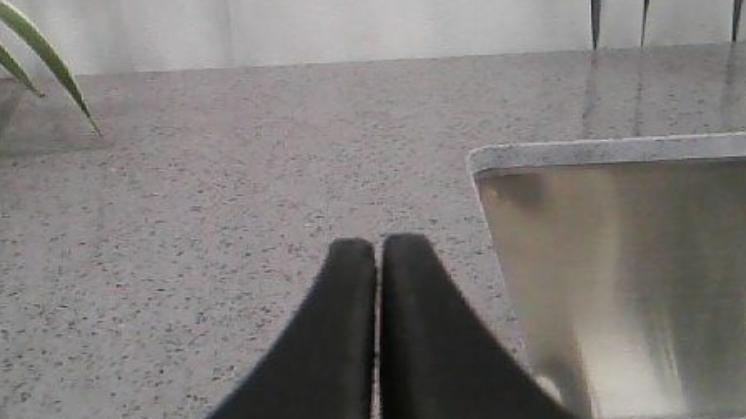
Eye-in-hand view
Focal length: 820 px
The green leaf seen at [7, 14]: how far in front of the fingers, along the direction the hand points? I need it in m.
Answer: 0.317 m.
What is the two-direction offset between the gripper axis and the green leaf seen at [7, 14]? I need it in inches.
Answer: Left: 7.3 in; down: 1.7 in.
